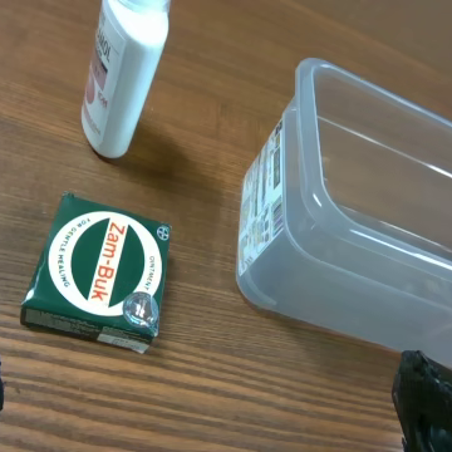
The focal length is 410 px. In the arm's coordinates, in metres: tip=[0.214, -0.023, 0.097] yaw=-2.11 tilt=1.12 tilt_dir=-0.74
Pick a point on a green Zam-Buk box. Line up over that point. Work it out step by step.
Green Zam-Buk box: pixel (94, 295)
Spot straight below the gripper: (103, 438)
Offset right in the picture ≈ -0.016 m
Offset up in the picture ≈ 0.057 m
Picture right, in the arm's axes = (cos(yaw), sin(yaw)) = (cos(-2.11), sin(-2.11)) = (-0.513, -0.858)
Picture up, in the arm's axes = (-sin(yaw), cos(yaw)) = (0.858, -0.513)
Move = offset right · picture right + offset up · picture up = -0.016 · (-0.513, -0.858) + 0.057 · (0.858, -0.513) = (0.057, -0.016) m
Goal = tip + move = (0.214, -0.023) + (0.057, -0.016) = (0.271, -0.039) m
Distance to move = √(0.057² + (-0.016)²) = 0.059 m
Already lined up (within 0.02 m)? 0.059 ≥ 0.02, so no
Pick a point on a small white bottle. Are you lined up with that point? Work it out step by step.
Small white bottle: pixel (103, 112)
Spot straight below the gripper: (103, 438)
Offset right in the picture ≈ -0.030 m
Offset up in the picture ≈ 0.167 m
Picture right, in the arm's axes = (cos(yaw), sin(yaw)) = (cos(-2.11), sin(-2.11)) = (-0.513, -0.858)
Picture up, in the arm's axes = (-sin(yaw), cos(yaw)) = (0.858, -0.513)
Move = offset right · picture right + offset up · picture up = -0.030 · (-0.513, -0.858) + 0.167 · (0.858, -0.513) = (0.159, -0.060) m
Goal = tip + move = (0.214, -0.023) + (0.159, -0.060) = (0.373, -0.083) m
Distance to move = √(0.159² + (-0.060)²) = 0.170 m
Lined up (within 0.02 m)? 0.170 ≥ 0.02, so no
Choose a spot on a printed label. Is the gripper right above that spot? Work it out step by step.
Printed label: pixel (259, 221)
Spot straight below the gripper: (103, 438)
Offset right in the picture ≈ 0.064 m
Offset up in the picture ≈ 0.108 m
Picture right, in the arm's axes = (cos(yaw), sin(yaw)) = (cos(-2.11), sin(-2.11)) = (-0.513, -0.858)
Picture up, in the arm's axes = (-sin(yaw), cos(yaw)) = (0.858, -0.513)
Move = offset right · picture right + offset up · picture up = 0.064 · (-0.513, -0.858) + 0.108 · (0.858, -0.513) = (0.060, -0.110) m
Goal = tip + move = (0.214, -0.023) + (0.060, -0.110) = (0.274, -0.133) m
Distance to move = √(0.060² + (-0.110)²) = 0.125 m
Lined up (within 0.02 m)? 0.125 ≥ 0.02, so no
